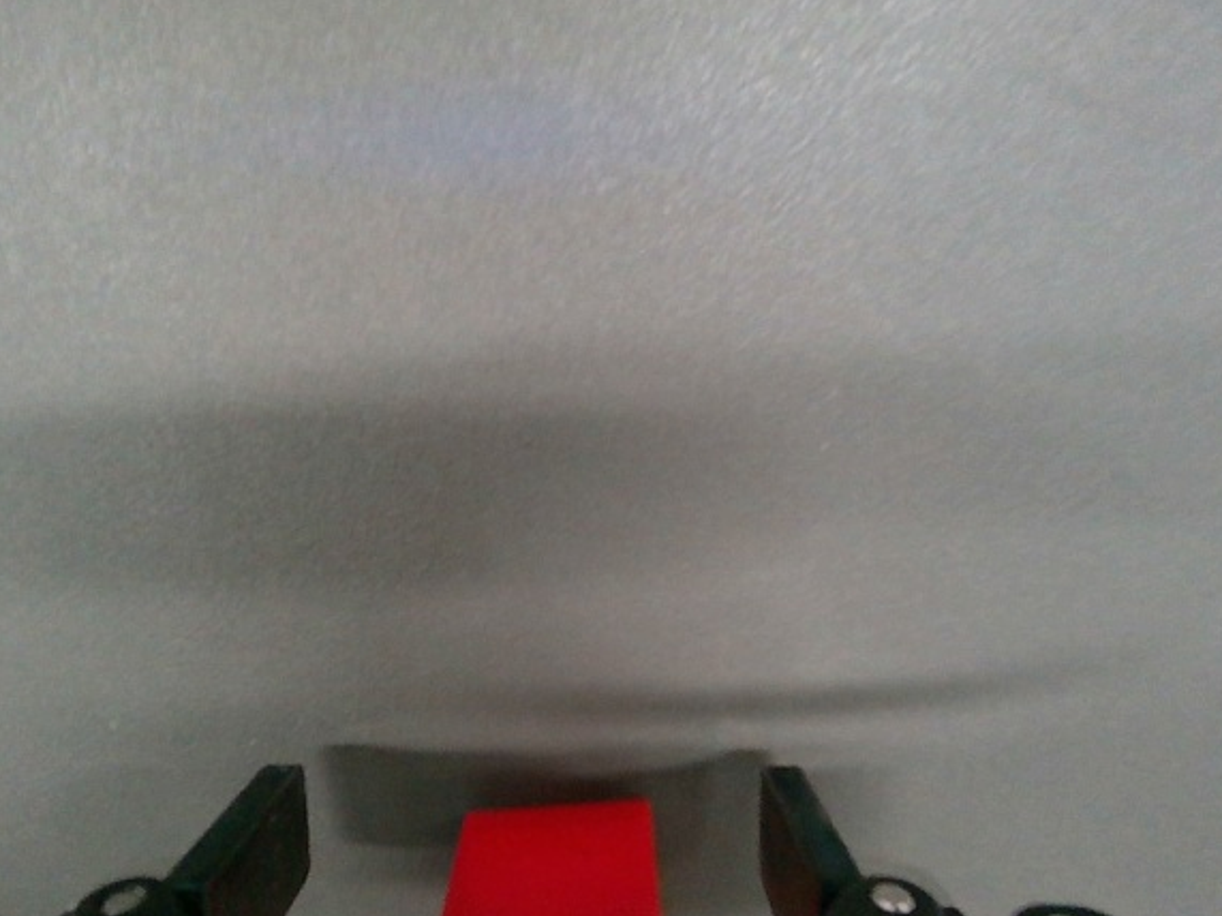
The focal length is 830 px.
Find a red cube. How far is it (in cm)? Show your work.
Location: (548, 914)
Edges: (444, 907), (660, 907)
Size in pixels = 660 - 444 = 216 px
Real size ≈ 3.4 cm
Depth = focal length * real size / size in pixels = 830 * 3.4 / 216 = 13.1 cm
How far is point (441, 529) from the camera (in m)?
0.140
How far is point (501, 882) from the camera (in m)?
0.134
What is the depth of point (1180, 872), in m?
0.156
